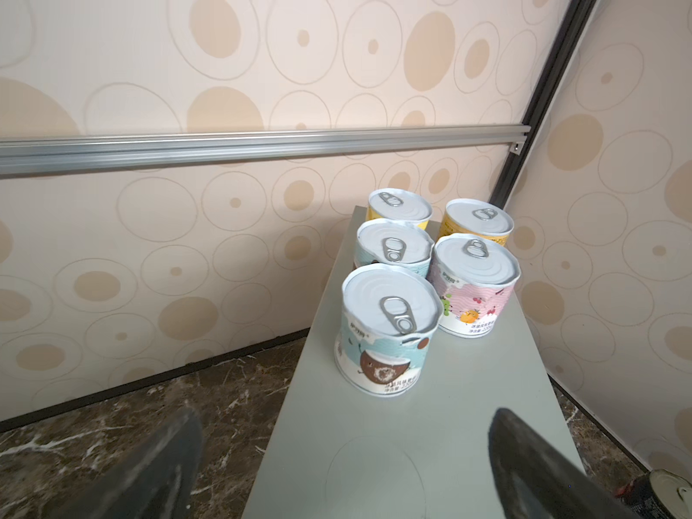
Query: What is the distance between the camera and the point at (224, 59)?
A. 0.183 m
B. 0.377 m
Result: B
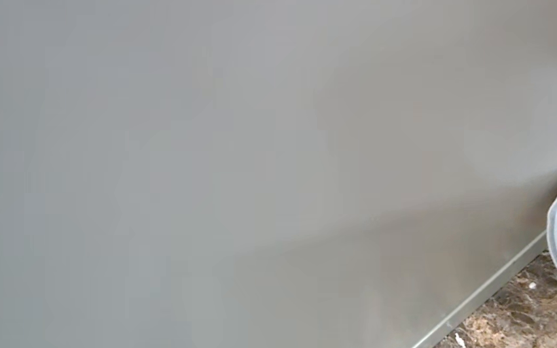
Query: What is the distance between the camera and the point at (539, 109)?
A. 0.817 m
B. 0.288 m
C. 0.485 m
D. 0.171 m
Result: D
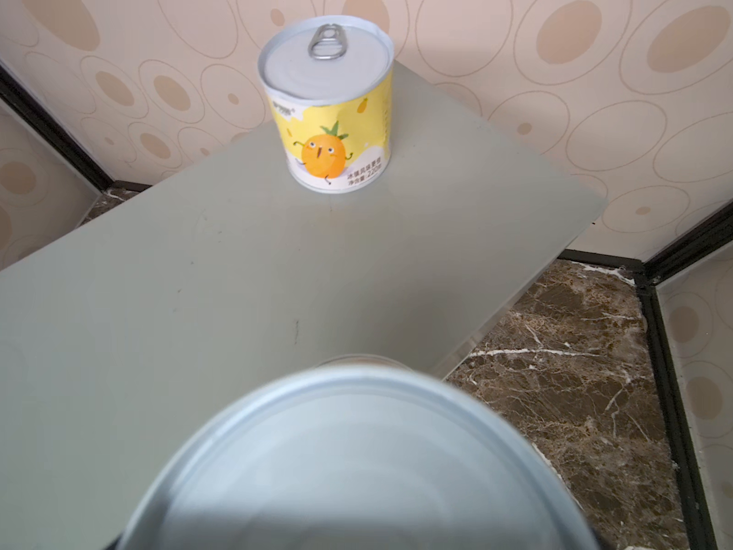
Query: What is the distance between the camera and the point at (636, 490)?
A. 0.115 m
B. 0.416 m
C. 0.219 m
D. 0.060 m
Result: B
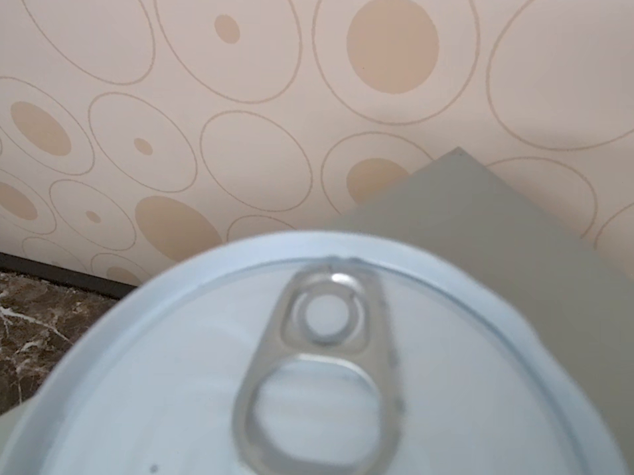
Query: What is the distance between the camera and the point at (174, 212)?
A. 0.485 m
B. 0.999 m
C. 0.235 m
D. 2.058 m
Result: A
